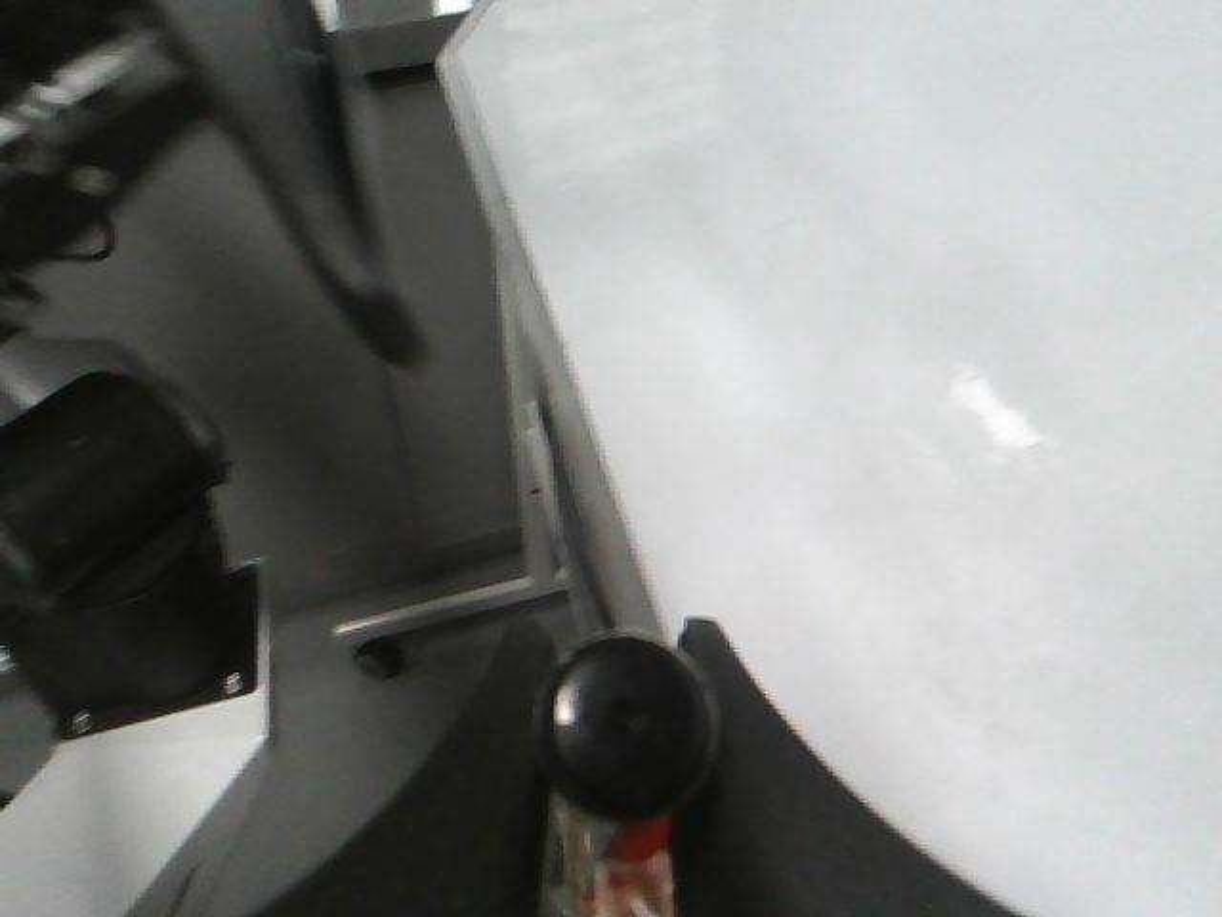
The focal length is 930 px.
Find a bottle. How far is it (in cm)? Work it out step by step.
Position in the image: (631, 717)
Edges: (547, 774), (705, 774)
Size in pixels = 705 - 547 = 158 px
True size ≈ 1.2 cm
Distance from the camera = focal length · true size / size in pixels = 930 · 1.2 / 158 = 7.1 cm
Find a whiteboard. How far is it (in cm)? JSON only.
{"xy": [917, 383], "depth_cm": 31.8}
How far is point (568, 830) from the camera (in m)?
0.09
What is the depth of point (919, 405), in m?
0.31
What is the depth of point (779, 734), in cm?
8.5
